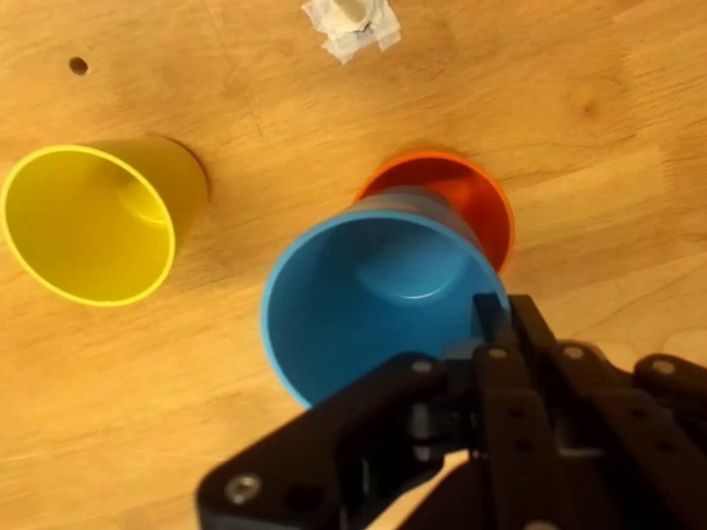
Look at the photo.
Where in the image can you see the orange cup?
x=484, y=199
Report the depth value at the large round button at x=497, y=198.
I don't see the large round button anywhere in the frame.
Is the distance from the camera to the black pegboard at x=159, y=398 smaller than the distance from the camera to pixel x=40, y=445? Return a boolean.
I don't see a black pegboard.
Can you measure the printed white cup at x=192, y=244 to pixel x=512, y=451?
There isn't a printed white cup in this view.
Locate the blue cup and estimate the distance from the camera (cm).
x=371, y=317, 23.6 cm
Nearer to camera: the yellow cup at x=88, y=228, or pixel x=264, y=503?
Pixel x=264, y=503, it seems.
